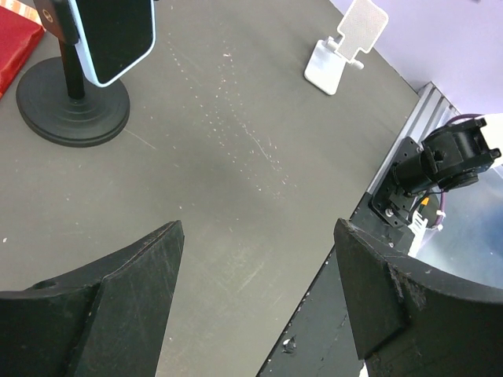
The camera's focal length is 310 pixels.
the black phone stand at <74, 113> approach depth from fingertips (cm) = 19
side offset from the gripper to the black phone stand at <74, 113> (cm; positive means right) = -20
